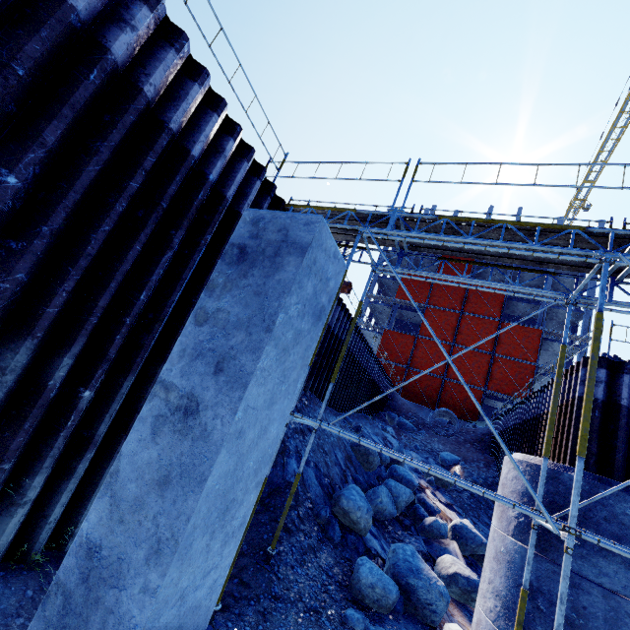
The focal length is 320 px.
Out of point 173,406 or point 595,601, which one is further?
point 595,601

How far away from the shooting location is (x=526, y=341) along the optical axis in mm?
33000

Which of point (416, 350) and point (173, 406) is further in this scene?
point (416, 350)

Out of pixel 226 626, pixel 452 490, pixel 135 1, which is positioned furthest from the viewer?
pixel 452 490

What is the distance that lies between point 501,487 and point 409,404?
2354 centimetres

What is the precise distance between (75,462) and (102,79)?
17.1 ft

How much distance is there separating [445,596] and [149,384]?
7192 mm

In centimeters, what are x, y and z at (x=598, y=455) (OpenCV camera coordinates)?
(738, 366, 821)

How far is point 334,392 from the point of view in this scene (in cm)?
1402

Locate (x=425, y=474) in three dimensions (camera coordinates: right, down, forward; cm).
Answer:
(565, 816, 1608)

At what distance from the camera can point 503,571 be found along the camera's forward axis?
6.02 m

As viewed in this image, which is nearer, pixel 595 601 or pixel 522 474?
pixel 522 474

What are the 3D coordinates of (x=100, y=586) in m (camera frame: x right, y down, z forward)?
(-1.01, 1.28, 1.48)

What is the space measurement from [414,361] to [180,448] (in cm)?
3671

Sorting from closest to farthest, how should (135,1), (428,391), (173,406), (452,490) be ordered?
(173,406) < (135,1) < (452,490) < (428,391)

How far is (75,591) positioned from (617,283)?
27.5 feet

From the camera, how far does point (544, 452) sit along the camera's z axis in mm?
5289

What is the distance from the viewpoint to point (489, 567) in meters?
6.43

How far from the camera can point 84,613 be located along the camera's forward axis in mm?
1457

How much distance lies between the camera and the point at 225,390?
1.67 meters

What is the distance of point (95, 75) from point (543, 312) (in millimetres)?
41860

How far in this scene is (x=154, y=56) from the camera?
4.41 metres

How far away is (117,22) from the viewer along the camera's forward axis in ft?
12.9
